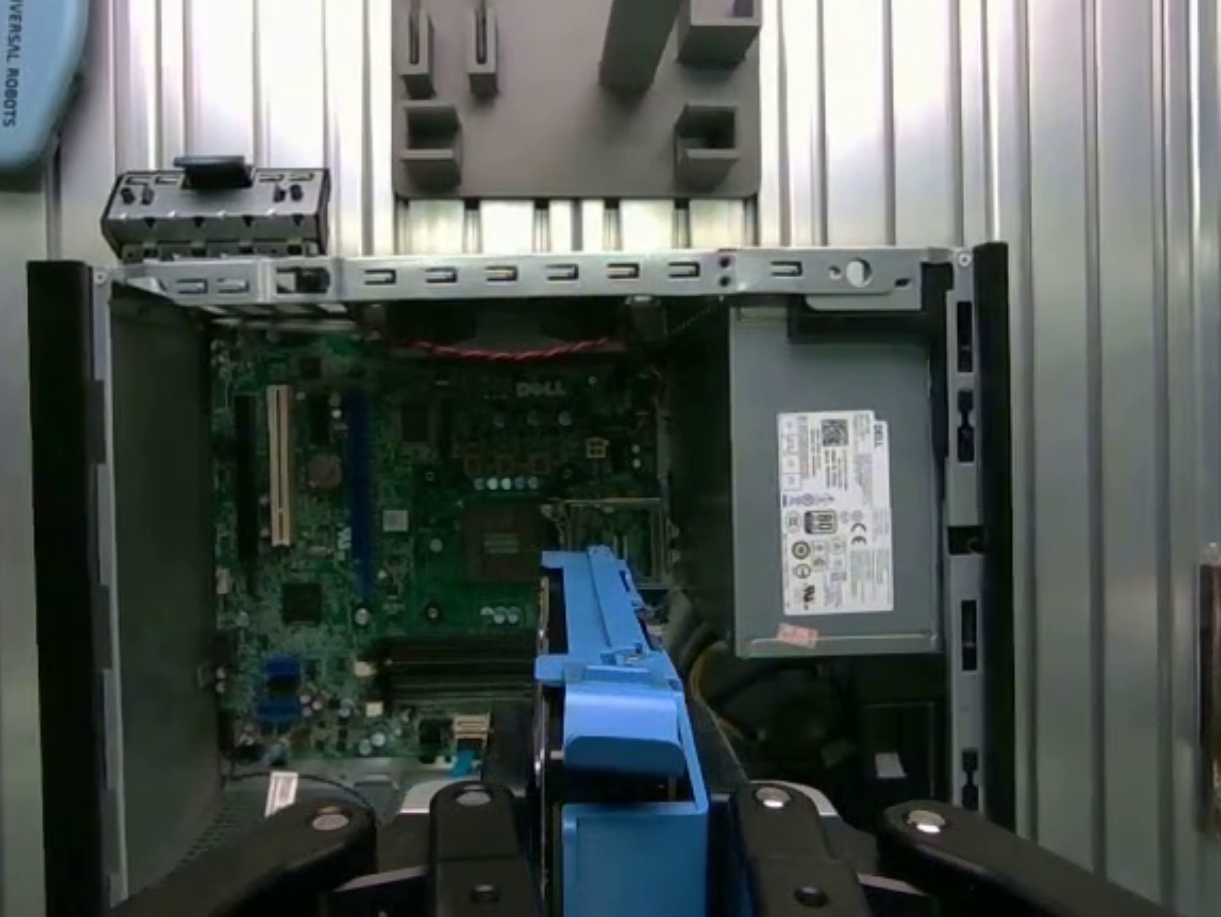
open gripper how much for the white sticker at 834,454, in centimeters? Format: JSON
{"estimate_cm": 4.2}

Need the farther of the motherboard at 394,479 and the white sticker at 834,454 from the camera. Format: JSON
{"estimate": "motherboard"}

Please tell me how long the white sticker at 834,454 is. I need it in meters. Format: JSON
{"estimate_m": 0.077}

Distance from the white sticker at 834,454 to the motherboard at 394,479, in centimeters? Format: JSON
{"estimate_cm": 24.0}

